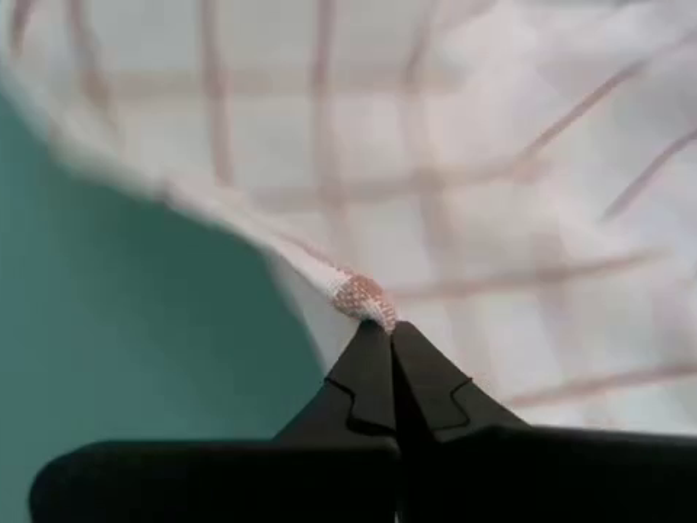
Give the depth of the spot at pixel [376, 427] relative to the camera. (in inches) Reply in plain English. The camera sees the spot at pixel [376, 427] at a depth of 2.5 inches.
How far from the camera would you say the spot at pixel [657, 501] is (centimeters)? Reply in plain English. In this image, the depth of the spot at pixel [657, 501] is roughly 3.7 centimeters.
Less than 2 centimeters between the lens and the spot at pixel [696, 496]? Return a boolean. False
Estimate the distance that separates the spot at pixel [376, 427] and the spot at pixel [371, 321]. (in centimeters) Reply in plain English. The segment joining the spot at pixel [376, 427] and the spot at pixel [371, 321] has a length of 4.4 centimeters.
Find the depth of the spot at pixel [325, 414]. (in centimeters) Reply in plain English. The camera sees the spot at pixel [325, 414] at a depth of 6.4 centimeters.
